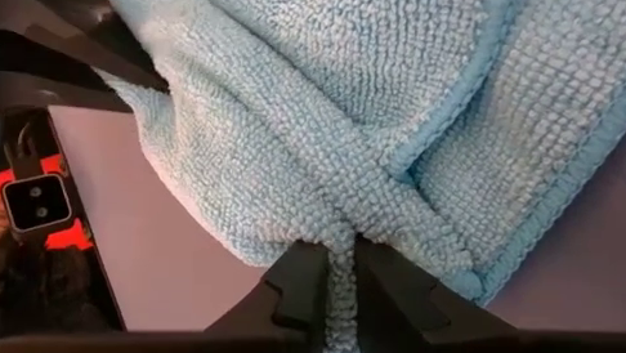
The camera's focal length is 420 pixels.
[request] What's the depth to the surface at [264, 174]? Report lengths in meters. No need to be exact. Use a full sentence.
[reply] From the lens, the surface at [264, 174] is about 0.11m away.
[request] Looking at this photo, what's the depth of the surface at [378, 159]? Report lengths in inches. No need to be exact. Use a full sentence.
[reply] The surface at [378, 159] has a depth from the camera of 4in.
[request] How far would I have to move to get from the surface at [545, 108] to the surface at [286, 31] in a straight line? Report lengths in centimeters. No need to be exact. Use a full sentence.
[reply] The vector from the surface at [545, 108] to the surface at [286, 31] has a length of 7cm.
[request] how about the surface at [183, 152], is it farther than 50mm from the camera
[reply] Yes
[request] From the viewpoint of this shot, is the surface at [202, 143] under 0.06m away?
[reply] No
